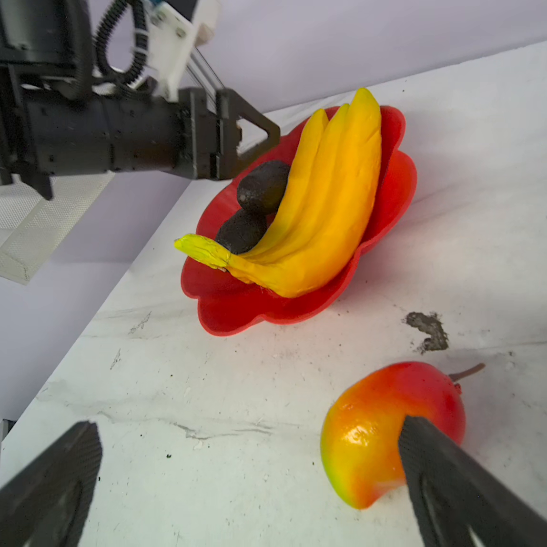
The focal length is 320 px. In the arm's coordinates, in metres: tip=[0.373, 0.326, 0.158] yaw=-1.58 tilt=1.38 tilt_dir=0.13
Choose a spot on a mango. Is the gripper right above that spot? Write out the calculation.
Mango: pixel (373, 435)
Spot straight below the gripper: (403, 527)
Offset right in the picture ≈ 0.011 m, ignoring height (the point only appears left of the landing spot because of the viewpoint)
Offset up in the picture ≈ 0.026 m
Picture right, in the arm's axes = (cos(yaw), sin(yaw)) = (cos(-1.58), sin(-1.58)) = (-0.009, -1.000)
Picture up, in the arm's axes = (-sin(yaw), cos(yaw)) = (1.000, -0.009)
Move = offset right × picture right + offset up × picture up = 0.011 × (-0.009, -1.000) + 0.026 × (1.000, -0.009) = (0.026, -0.011) m
New position = tip + move = (0.373, 0.326) + (0.026, -0.011) = (0.399, 0.315) m
Distance to move = √(0.026² + (-0.011)²) = 0.028 m
Lined up (within 0.02 m)? 0.028 ≥ 0.02, so no
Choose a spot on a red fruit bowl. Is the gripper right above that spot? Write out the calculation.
Red fruit bowl: pixel (390, 182)
Spot straight below the gripper: (403, 527)
Offset right in the picture ≈ 0.080 m, ignoring height (the point only appears left of the landing spot because of the viewpoint)
Offset up in the picture ≈ 0.191 m
Picture right, in the arm's axes = (cos(yaw), sin(yaw)) = (cos(-1.58), sin(-1.58)) = (-0.009, -1.000)
Picture up, in the arm's axes = (-sin(yaw), cos(yaw)) = (1.000, -0.009)
Move = offset right × picture right + offset up × picture up = 0.080 × (-0.009, -1.000) + 0.191 × (1.000, -0.009) = (0.190, -0.082) m
New position = tip + move = (0.373, 0.326) + (0.190, -0.082) = (0.563, 0.244) m
Distance to move = √(0.190² + (-0.082)²) = 0.207 m
Lined up (within 0.02 m)? 0.207 ≥ 0.02, so no
